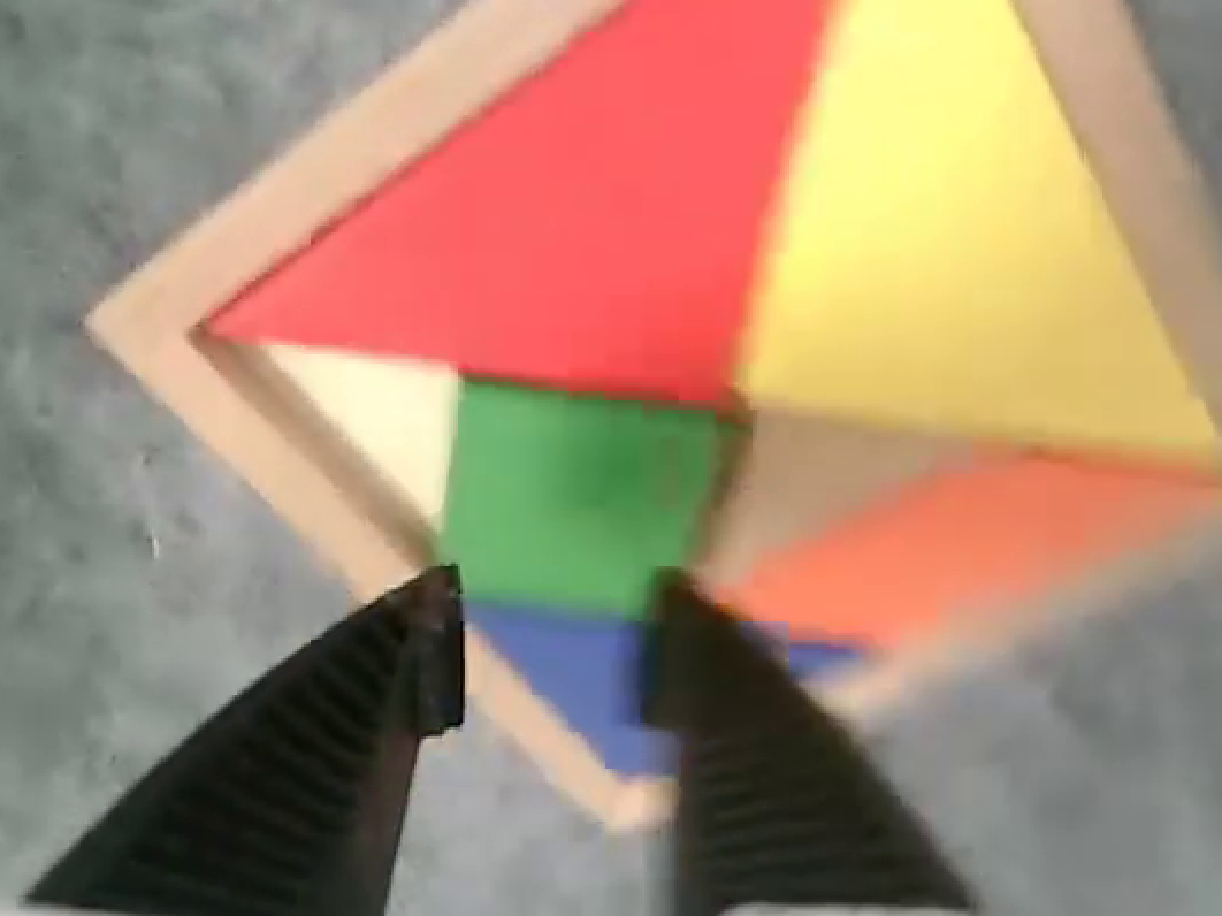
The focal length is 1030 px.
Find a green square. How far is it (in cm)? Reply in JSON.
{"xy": [581, 493], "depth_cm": 14.9}
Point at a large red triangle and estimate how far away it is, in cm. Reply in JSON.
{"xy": [569, 247], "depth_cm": 13.4}
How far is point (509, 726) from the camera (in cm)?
17.2
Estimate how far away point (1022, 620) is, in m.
0.161
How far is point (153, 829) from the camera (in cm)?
8.5
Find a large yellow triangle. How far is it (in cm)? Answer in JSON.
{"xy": [949, 286], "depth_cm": 13.5}
